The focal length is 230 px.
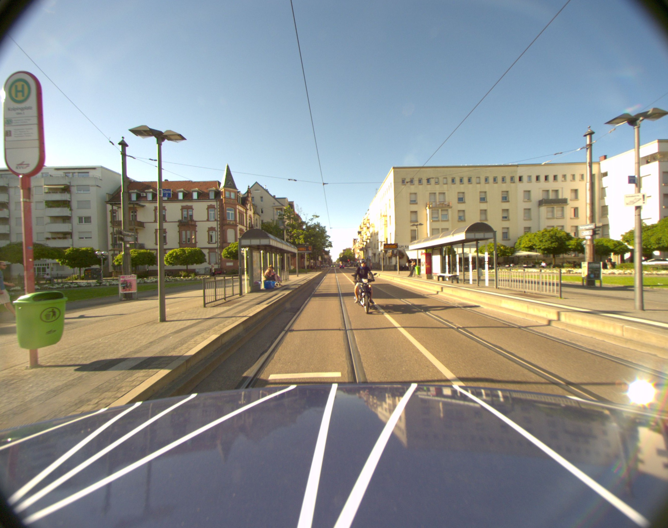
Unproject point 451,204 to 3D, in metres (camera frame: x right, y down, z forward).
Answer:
(20.34, -10.81, 41.17)

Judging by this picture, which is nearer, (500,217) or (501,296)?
(501,296)

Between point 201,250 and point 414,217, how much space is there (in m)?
36.0

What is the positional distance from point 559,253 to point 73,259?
7358 centimetres

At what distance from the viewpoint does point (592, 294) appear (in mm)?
9713

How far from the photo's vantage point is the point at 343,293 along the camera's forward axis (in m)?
13.2

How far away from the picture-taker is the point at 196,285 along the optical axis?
20.2 m

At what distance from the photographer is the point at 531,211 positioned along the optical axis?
4187 cm

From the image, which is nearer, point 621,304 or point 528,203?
point 621,304

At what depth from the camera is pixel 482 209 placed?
41816 millimetres

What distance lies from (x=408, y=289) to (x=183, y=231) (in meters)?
42.6

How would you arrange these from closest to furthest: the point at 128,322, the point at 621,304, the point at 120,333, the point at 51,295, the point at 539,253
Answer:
the point at 120,333
the point at 128,322
the point at 621,304
the point at 51,295
the point at 539,253

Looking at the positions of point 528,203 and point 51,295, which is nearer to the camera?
point 51,295

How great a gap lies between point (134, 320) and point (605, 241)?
54583 millimetres

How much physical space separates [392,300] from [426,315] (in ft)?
10.5

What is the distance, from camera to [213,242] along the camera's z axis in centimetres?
4228

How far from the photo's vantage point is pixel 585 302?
7.68 m

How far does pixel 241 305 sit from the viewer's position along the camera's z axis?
8.44 m

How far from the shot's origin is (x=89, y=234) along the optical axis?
139ft

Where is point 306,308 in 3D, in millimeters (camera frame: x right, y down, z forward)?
(-1166, 1653, 9358)

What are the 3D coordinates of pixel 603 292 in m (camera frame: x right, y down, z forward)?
(12.17, 1.16, 10.64)

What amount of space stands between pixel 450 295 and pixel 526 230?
4366 centimetres

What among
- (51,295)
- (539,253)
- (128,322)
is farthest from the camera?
(539,253)
